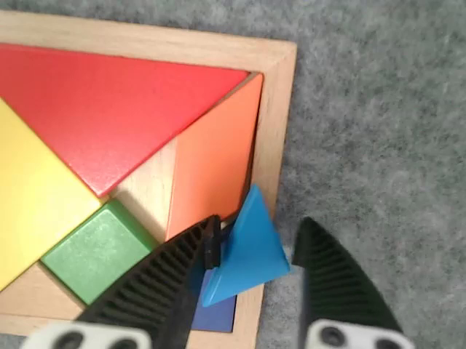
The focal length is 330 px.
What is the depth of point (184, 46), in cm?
10.5
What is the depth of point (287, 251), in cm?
13.1
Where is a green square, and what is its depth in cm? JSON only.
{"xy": [98, 257], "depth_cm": 12.3}
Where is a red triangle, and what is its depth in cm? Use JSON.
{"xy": [124, 109], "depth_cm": 11.1}
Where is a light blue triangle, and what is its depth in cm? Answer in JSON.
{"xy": [251, 248], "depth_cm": 11.1}
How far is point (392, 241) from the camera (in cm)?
12.9
